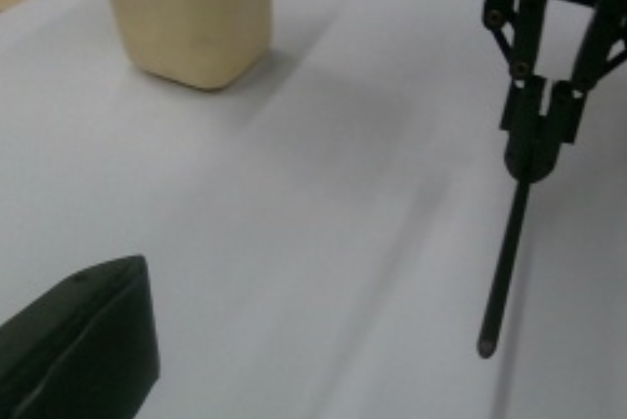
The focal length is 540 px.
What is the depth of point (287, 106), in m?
0.36
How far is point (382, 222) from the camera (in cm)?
29.7
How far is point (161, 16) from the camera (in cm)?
31.7
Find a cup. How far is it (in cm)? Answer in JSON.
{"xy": [186, 6], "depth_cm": 30.9}
